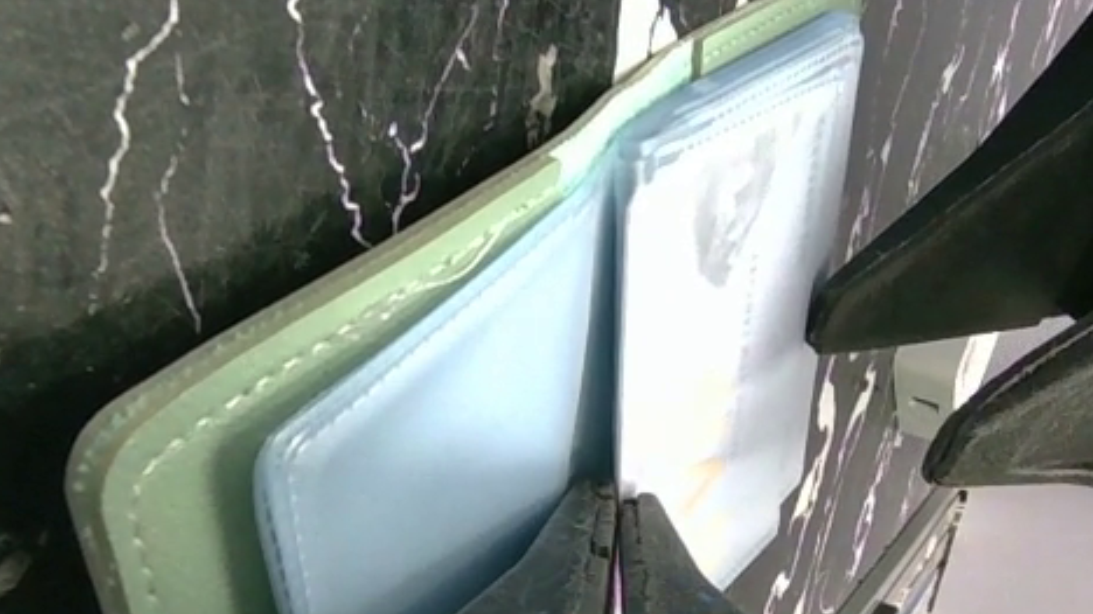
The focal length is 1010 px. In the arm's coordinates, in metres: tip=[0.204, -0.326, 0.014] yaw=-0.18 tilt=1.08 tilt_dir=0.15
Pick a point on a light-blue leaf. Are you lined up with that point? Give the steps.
Light-blue leaf: at (430, 456)
Spot straight below the gripper: (576, 498)
Gap right in the picture ≈ -0.039 m
Gap up in the picture ≈ 0.037 m
Picture right, in the arm's axes = (cos(yaw), sin(yaw)) = (cos(-0.18), sin(-0.18)) = (0.984, -0.179)
Picture up, in the arm's axes = (-sin(yaw), cos(yaw)) = (0.179, 0.984)
Move = gap right × picture right + gap up × picture up = -0.039 × (0.984, -0.179) + 0.037 × (0.179, 0.984) = (-0.032, 0.043) m
Target = tip + move = (0.204, -0.326) + (-0.032, 0.043) = (0.172, -0.283) m
Distance to move = √((-0.032)² + 0.043²) = 0.054 m
Lined up (within 0.02 m)? 0.054 ≥ 0.02, so no
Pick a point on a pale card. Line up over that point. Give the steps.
Pale card: at (734, 290)
Spot straight below the gripper: (576, 498)
Gap right in the picture ≈ 0.027 m
Gap up in the picture ≈ 0.026 m
Picture right, in the arm's axes = (cos(yaw), sin(yaw)) = (cos(-0.18), sin(-0.18)) = (0.984, -0.179)
Picture up, in the arm's axes = (-sin(yaw), cos(yaw)) = (0.179, 0.984)
Move = gap right × picture right + gap up × picture up = 0.027 × (0.984, -0.179) + 0.026 × (0.179, 0.984) = (0.031, 0.021) m
Target = tip + move = (0.204, -0.326) + (0.031, 0.021) = (0.235, -0.305) m
Distance to move = √(0.031² + 0.021²) = 0.037 m
Already lined up (within 0.02 m)? 0.037 ≥ 0.02, so no
